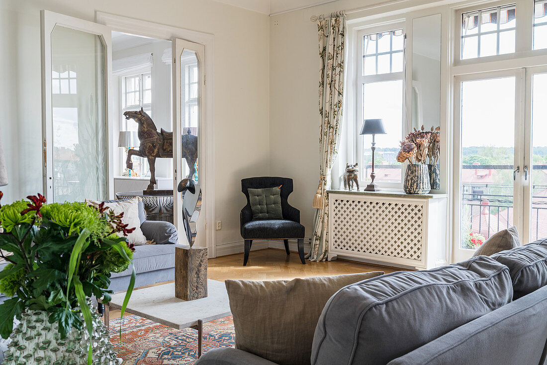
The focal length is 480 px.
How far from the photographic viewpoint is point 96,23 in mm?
4379

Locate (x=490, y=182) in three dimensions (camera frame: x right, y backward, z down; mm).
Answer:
(2122, -4660, -2)

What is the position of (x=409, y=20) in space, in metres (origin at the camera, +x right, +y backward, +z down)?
(1.44, -5.07, -1.73)

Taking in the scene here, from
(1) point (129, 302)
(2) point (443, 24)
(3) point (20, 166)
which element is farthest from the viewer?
(2) point (443, 24)

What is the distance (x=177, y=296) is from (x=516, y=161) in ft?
11.3

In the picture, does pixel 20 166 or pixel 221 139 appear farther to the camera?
pixel 221 139

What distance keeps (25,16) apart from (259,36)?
286 cm

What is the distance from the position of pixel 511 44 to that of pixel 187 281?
12.4ft

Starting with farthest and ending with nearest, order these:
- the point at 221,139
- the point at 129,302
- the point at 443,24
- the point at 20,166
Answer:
the point at 221,139 > the point at 443,24 > the point at 20,166 > the point at 129,302

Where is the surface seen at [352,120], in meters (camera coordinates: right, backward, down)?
(0.93, -5.61, -0.73)

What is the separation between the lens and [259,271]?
4883mm

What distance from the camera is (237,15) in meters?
5.81

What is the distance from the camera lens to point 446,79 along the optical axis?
4805 mm

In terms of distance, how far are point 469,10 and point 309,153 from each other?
2.30 metres

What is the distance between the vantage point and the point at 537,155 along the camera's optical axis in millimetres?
4398

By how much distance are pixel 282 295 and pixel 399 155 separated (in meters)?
3.93

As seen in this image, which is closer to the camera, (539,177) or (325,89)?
(539,177)

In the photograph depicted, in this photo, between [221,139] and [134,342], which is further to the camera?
[221,139]

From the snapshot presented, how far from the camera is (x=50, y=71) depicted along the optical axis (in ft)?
13.2

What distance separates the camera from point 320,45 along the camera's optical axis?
554 cm

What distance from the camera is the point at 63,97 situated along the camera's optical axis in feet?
13.6

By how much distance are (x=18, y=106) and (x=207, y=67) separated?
6.93 feet

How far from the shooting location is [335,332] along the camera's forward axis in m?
0.97
